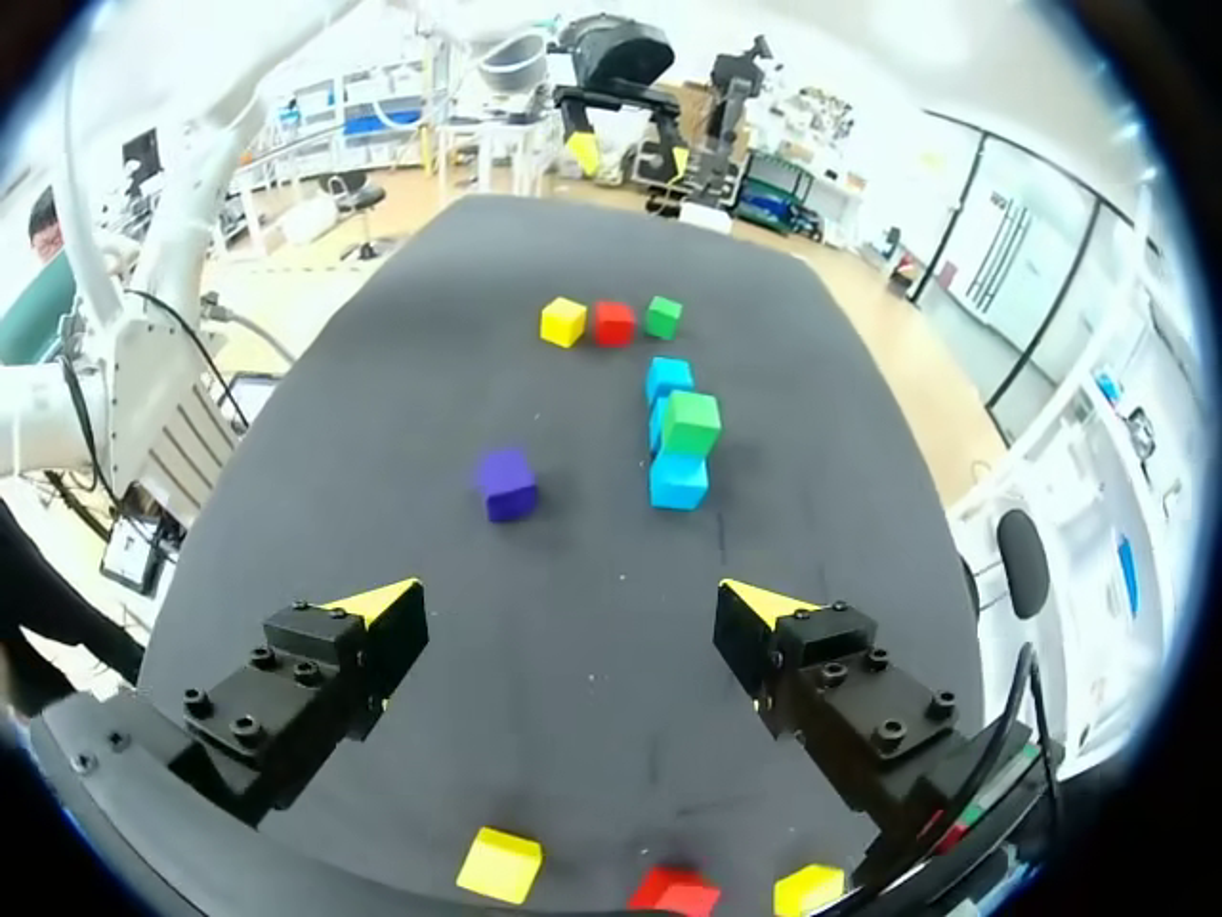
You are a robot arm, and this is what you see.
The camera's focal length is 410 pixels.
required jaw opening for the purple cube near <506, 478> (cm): 3.1
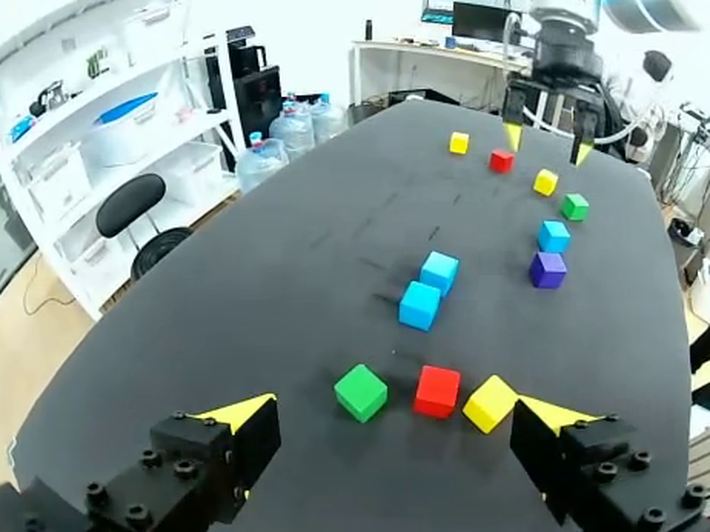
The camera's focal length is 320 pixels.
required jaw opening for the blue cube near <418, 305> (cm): 3.3
